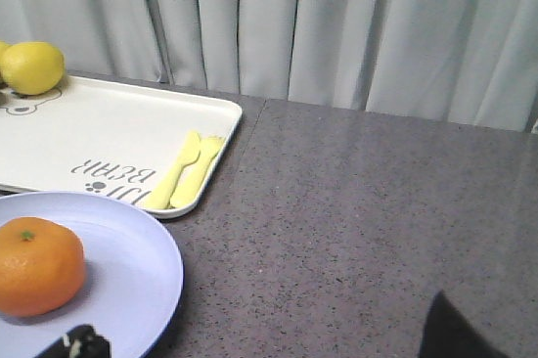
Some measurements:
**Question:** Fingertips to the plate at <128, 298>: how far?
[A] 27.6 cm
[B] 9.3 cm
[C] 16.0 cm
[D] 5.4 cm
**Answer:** [A] 27.6 cm

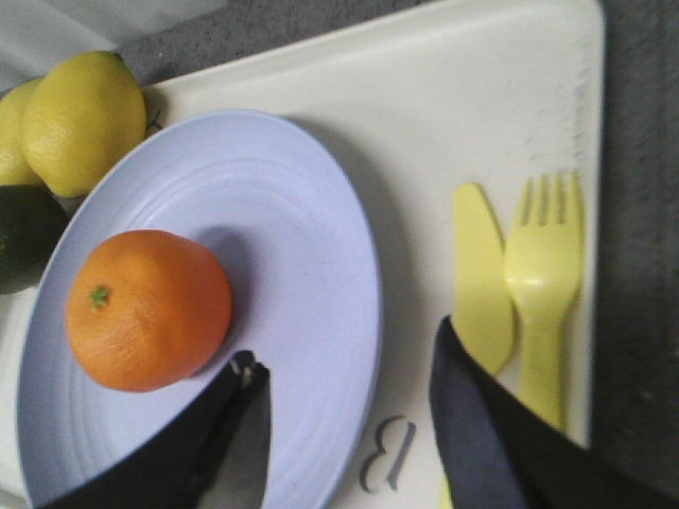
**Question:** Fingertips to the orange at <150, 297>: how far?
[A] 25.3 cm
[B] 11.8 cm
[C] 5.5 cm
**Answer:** [B] 11.8 cm

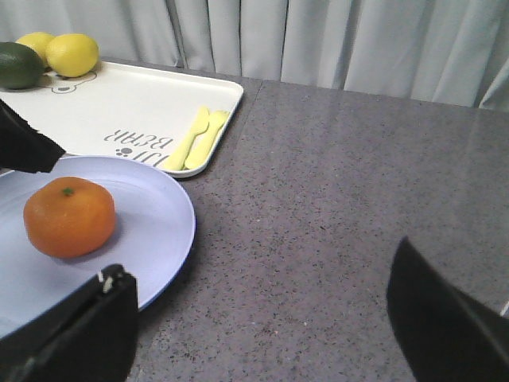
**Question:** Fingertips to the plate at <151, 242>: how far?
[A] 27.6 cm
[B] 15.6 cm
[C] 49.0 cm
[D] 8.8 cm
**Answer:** [A] 27.6 cm

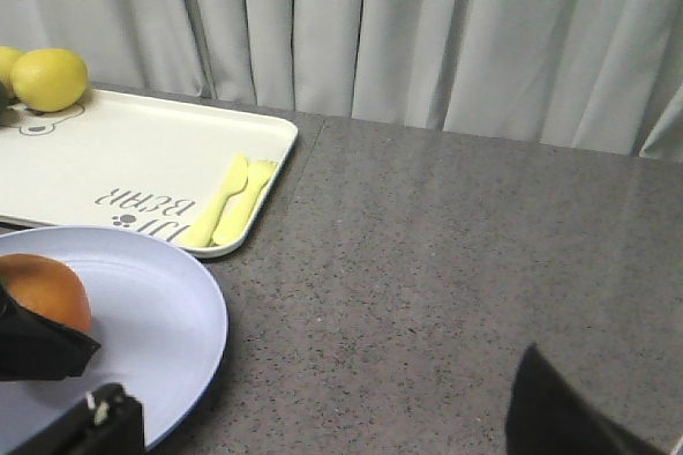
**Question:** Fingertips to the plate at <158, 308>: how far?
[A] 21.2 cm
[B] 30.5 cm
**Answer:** [B] 30.5 cm

